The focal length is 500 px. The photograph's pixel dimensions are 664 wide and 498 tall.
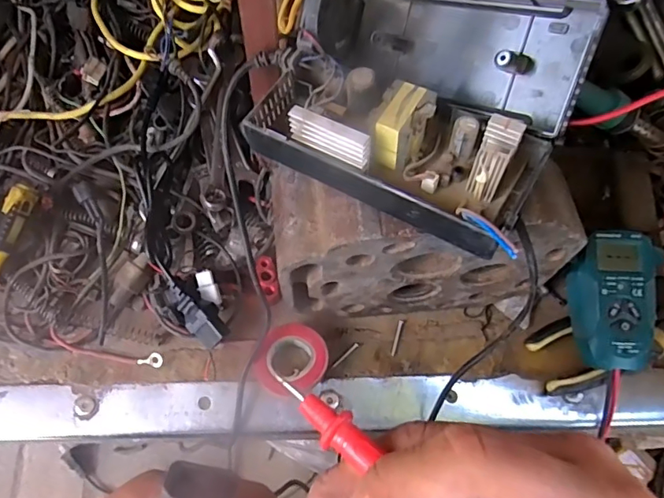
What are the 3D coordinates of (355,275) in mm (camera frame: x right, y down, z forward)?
(16, 18, 350)

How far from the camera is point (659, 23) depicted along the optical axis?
436mm

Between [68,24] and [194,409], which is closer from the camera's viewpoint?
[194,409]

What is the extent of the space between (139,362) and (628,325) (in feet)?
1.27

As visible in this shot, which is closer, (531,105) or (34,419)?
(531,105)

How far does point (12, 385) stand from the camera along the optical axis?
0.41 meters

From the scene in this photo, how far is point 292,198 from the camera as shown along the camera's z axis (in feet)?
1.12

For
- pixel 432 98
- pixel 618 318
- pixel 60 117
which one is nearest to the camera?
pixel 432 98

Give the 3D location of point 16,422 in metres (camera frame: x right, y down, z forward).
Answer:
(-0.263, 0.145, 0.400)

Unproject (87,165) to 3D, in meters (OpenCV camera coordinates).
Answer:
(-0.230, -0.078, 0.455)

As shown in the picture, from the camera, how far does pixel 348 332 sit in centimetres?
43.7

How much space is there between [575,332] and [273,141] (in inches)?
11.13

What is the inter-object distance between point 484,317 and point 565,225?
14.5 cm

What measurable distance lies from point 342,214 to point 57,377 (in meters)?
0.29

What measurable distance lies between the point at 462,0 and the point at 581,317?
0.25 meters

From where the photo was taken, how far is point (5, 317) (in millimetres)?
420

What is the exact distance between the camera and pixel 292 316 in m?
0.43

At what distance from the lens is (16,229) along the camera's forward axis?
1.377 ft

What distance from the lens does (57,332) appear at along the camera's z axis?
0.42m

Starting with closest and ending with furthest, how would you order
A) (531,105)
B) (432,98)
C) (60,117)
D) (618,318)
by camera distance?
(432,98)
(531,105)
(618,318)
(60,117)

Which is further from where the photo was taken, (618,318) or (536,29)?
(618,318)

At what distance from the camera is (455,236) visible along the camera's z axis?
0.926 feet

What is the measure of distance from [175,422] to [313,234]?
0.681 feet
